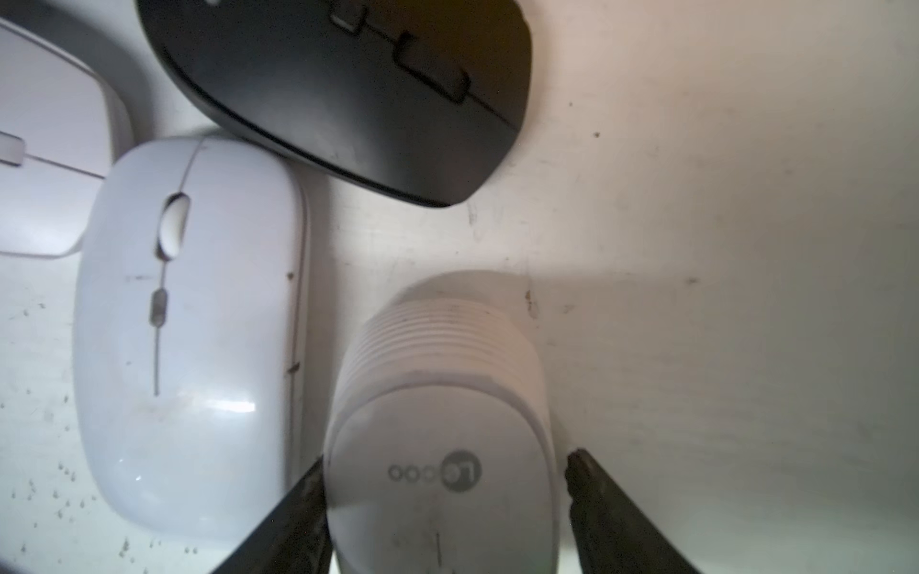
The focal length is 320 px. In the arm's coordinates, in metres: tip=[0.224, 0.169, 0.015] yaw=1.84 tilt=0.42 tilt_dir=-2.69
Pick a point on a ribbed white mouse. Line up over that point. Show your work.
Ribbed white mouse: pixel (442, 421)
Going straight down, the gripper lands at: (458, 467)
Gap right in the image ~ -0.002 m
Gap up in the image ~ 0.023 m
Image right, in the arm's axes = (cos(yaw), sin(yaw)) = (cos(1.84), sin(1.84)) = (-0.266, 0.964)
Image up, in the arm's axes = (-sin(yaw), cos(yaw)) = (-0.964, -0.266)
Move = gap right * image right + gap up * image up = -0.002 * (-0.266, 0.964) + 0.023 * (-0.964, -0.266) = (-0.022, -0.008) m
Target = tip + move = (0.224, 0.169) + (-0.022, -0.008) = (0.202, 0.161) m
Distance to move = sqrt((-0.022)**2 + (-0.008)**2) = 0.023 m
Lined up before the move (within 0.02 m)? 0.023 >= 0.02, so no
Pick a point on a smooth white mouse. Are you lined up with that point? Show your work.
Smooth white mouse: pixel (188, 336)
Going straight down, the gripper lands at: (458, 467)
Gap right in the image ~ -0.064 m
Gap up in the image ~ 0.039 m
Image right, in the arm's axes = (cos(yaw), sin(yaw)) = (cos(1.84), sin(1.84)) = (-0.266, 0.964)
Image up, in the arm's axes = (-sin(yaw), cos(yaw)) = (-0.964, -0.266)
Move = gap right * image right + gap up * image up = -0.064 * (-0.266, 0.964) + 0.039 * (-0.964, -0.266) = (-0.021, -0.072) m
Target = tip + move = (0.224, 0.169) + (-0.021, -0.072) = (0.203, 0.097) m
Distance to move = sqrt((-0.021)**2 + (-0.072)**2) = 0.075 m
Lined up (within 0.02 m)? 0.075 >= 0.02, so no
